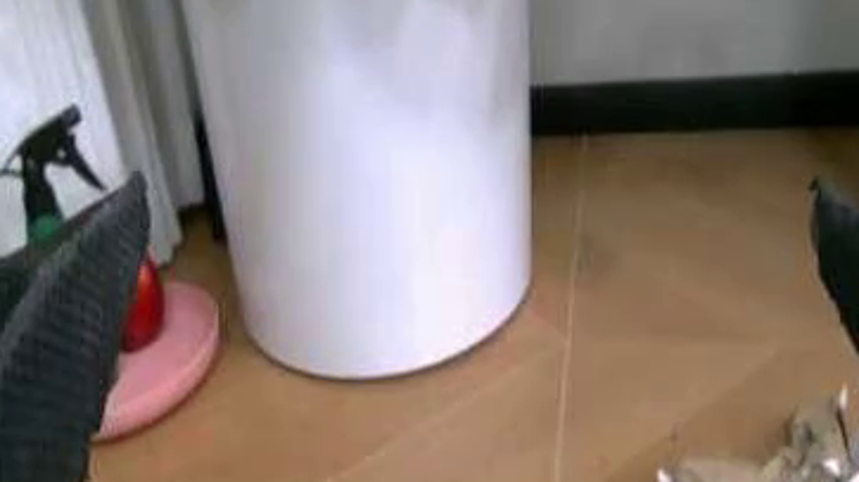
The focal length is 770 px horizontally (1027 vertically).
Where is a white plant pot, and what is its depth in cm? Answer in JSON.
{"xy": [359, 17], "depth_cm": 66.6}
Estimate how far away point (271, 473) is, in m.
0.71
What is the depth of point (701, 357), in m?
0.75
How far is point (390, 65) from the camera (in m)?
0.68
